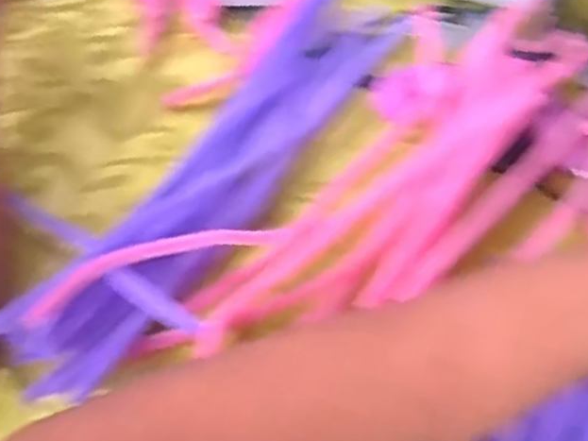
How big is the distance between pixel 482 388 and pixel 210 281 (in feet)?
0.447

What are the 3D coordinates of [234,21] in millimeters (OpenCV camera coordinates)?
(-43, -142, 494)

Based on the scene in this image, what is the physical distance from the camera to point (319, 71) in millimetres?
402

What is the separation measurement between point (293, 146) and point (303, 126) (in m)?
0.014

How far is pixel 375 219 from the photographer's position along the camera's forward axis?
0.353m

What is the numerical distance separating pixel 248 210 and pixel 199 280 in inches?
1.96

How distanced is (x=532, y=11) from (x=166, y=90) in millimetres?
235

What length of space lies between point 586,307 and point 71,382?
210 millimetres

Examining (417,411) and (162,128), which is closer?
(417,411)

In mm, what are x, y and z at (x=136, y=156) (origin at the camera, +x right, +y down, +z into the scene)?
(-96, -39, 421)

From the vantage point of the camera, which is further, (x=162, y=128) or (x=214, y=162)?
(x=162, y=128)

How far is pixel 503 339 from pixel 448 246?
10.5 centimetres

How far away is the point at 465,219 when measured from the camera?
0.357 m

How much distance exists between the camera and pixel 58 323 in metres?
0.305

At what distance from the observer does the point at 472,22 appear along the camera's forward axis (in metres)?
0.416

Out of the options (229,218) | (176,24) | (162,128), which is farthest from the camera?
(176,24)

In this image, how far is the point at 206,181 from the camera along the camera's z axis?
1.183ft

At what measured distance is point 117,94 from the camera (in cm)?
44.6

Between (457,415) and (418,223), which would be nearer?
(457,415)

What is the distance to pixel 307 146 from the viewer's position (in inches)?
14.88

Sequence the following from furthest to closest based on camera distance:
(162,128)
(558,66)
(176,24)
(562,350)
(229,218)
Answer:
(176,24), (162,128), (558,66), (229,218), (562,350)

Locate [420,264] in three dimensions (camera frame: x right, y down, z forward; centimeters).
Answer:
(6.1, 2.1, 34.2)

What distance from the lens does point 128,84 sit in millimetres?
455
